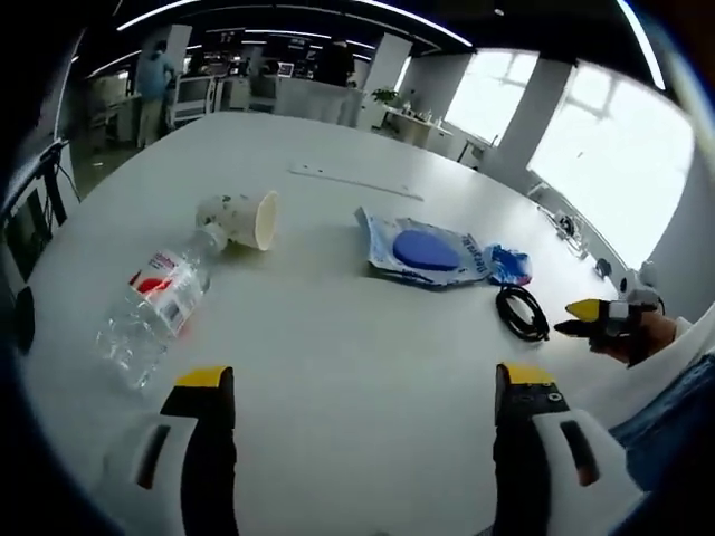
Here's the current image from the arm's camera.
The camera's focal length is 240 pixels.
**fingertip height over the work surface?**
73 millimetres

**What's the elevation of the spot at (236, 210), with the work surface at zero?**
57 millimetres

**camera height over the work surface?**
191 millimetres

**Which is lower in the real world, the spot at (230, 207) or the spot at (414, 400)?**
The spot at (414, 400)

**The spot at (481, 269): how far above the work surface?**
18 millimetres

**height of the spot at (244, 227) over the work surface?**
47 millimetres

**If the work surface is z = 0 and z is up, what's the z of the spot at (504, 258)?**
21 millimetres

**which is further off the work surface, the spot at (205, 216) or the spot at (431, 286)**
The spot at (205, 216)

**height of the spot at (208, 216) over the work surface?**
45 millimetres

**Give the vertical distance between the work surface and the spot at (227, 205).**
58 millimetres

